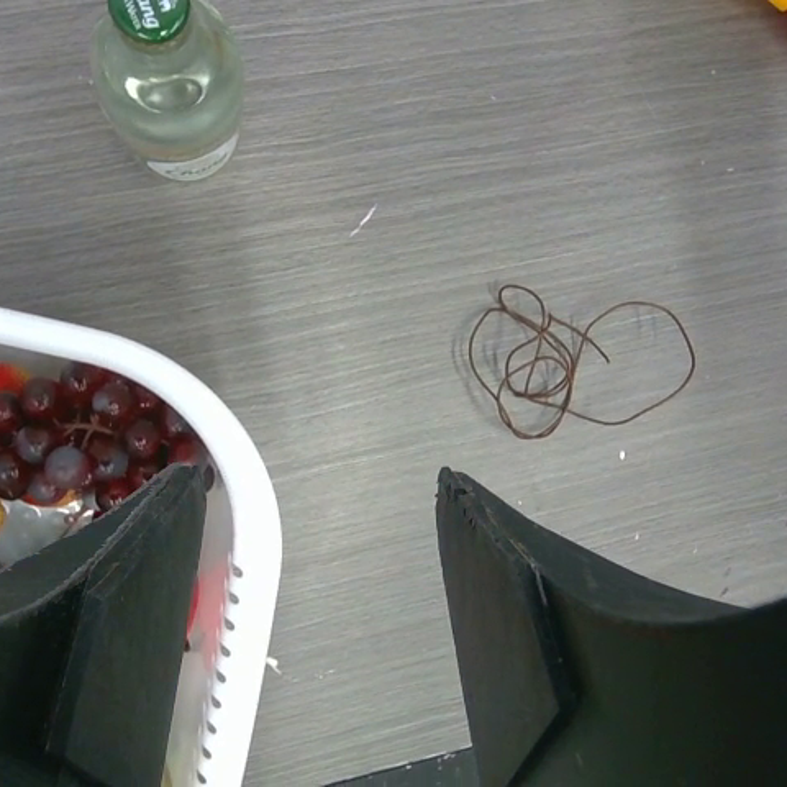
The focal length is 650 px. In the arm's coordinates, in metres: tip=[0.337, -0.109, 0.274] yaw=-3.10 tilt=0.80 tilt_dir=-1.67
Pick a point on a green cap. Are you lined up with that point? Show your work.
Green cap: pixel (146, 23)
Spot straight below the gripper: (262, 389)
Offset right in the image ~ -0.046 m
Offset up in the image ~ 0.137 m
Image right, in the arm's axes = (cos(yaw), sin(yaw)) = (cos(-3.10), sin(-3.10)) = (-0.999, -0.042)
Image up, in the arm's axes = (-sin(yaw), cos(yaw)) = (0.042, -0.999)
Move = offset right * image right + offset up * image up = -0.046 * (-0.999, -0.042) + 0.137 * (0.042, -0.999) = (0.052, -0.135) m
Goal = tip + move = (0.337, -0.109) + (0.052, -0.135) = (0.389, -0.244) m
Length of the move = sqrt(0.052**2 + (-0.135)**2) = 0.145 m
Lined up (within 0.02 m)? 0.145 >= 0.02, so no
